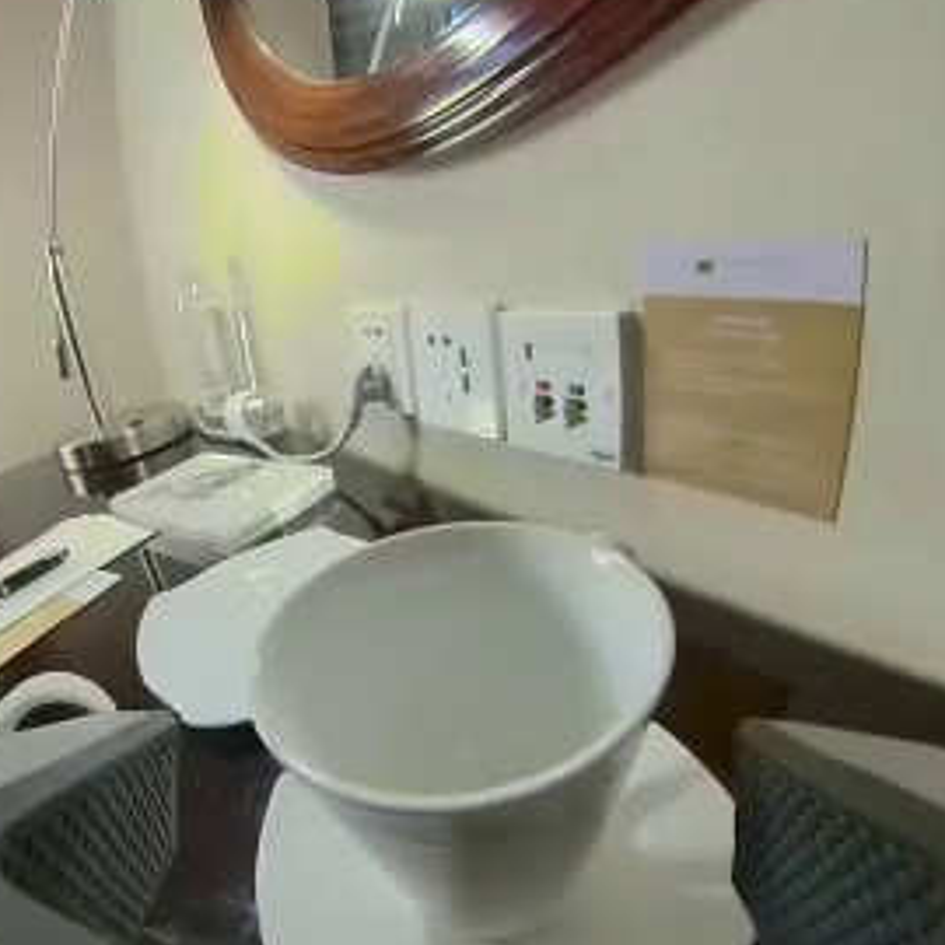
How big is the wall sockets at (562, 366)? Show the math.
True size ≈ 8.3 cm
Edges: (559, 455), (564, 311)
Apparent size = √((564 − 559)² + (455 − 311)²) = 144 px
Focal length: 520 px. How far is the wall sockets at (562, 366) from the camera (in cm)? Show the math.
Distance from the camera = focal length × true size ÷ apparent size = 520 × 8.3 ÷ 144 = 30.0 cm
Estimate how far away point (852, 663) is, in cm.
19.6
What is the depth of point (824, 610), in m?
0.212
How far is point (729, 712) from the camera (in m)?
0.187
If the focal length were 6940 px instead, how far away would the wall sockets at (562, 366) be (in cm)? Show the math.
Distance from the camera = focal length × true size ÷ apparent size = 6940 × 8.3 ÷ 144 = 400.0 cm
